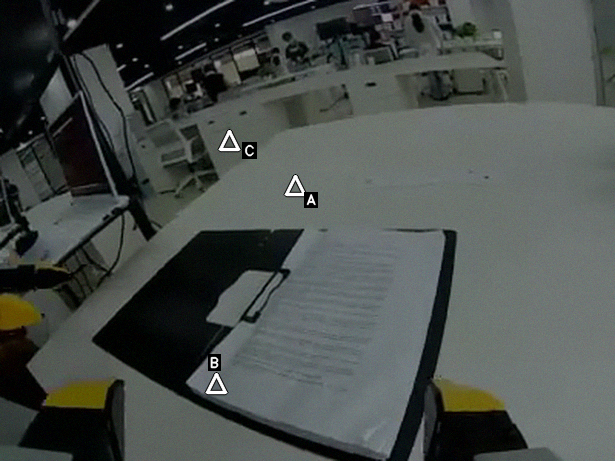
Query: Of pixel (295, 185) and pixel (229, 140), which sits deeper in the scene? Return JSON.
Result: {"value": "pixel (229, 140)"}
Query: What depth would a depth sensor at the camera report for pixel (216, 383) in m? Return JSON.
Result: {"value_m": 0.292}
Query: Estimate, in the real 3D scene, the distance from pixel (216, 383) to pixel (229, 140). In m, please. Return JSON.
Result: {"value_m": 2.785}
